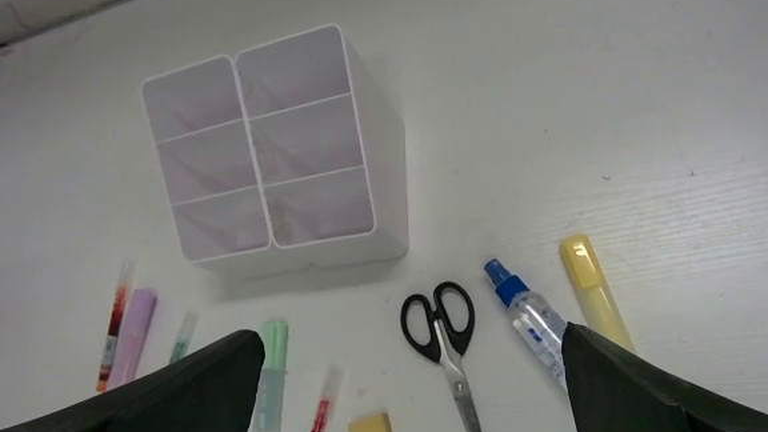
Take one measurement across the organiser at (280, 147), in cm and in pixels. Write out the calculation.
Real size ~ 21.8 cm
Opposite edges: (167, 191), (403, 130)
Size in the image = sqrt((403 - 167)**2 + (191 - 130)**2) = 244 px
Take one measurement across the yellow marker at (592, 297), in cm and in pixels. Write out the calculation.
Real size ~ 2.4 cm
Opposite edges: (580, 303), (610, 290)
Size in the image = sqrt((610 - 580)**2 + (303 - 290)**2) = 33 px
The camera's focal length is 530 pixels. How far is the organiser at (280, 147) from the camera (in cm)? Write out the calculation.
Distance from the camera = focal length * real size / size in the image = 530 * 21.8 / 244 = 47.4 cm
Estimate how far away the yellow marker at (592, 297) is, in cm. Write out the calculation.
Distance from the camera = focal length * real size / size in the image = 530 * 2.4 / 33 = 38.5 cm
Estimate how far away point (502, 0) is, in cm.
51.0
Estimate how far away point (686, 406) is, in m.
0.087
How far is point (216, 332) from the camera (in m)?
0.521
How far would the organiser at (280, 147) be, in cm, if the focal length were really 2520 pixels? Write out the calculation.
Distance from the camera = focal length * real size / size in the image = 2520 * 21.8 / 244 = 225.1 cm
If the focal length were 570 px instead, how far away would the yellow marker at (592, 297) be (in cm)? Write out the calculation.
Distance from the camera = focal length * real size / size in the image = 570 * 2.4 / 33 = 41.5 cm
